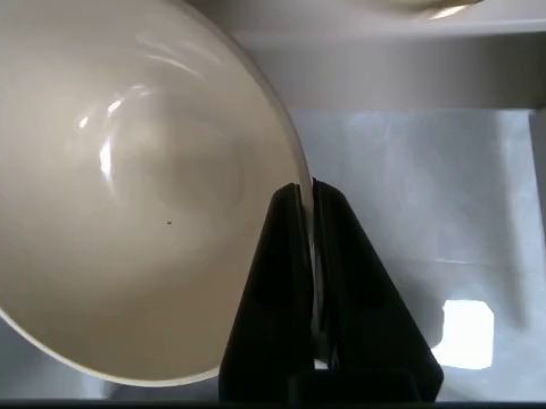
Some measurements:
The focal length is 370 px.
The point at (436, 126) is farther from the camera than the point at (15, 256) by 18.4 inches.
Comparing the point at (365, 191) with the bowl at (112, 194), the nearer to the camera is the bowl at (112, 194).
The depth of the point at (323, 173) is 27.1 inches.
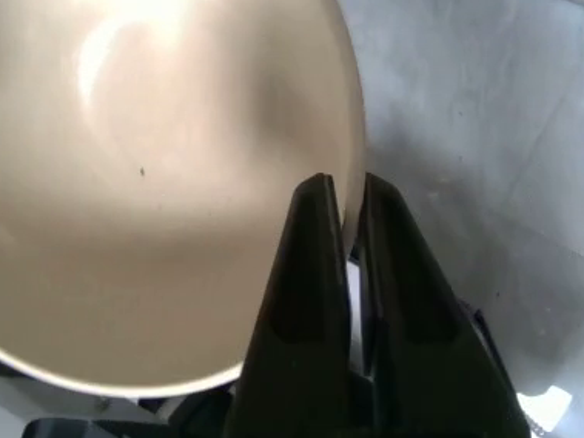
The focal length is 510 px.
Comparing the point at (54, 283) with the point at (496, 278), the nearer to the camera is the point at (54, 283).
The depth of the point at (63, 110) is 7.3 inches.
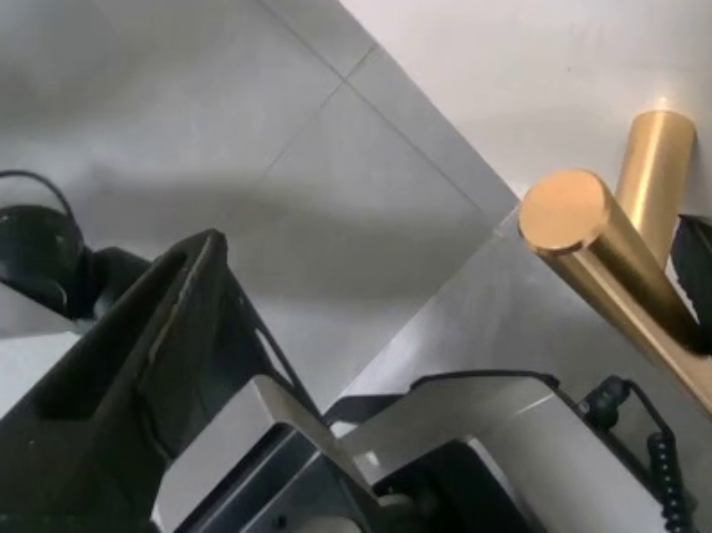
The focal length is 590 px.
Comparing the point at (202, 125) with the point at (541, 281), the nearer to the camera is the point at (202, 125).
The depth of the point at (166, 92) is 24.1 inches.
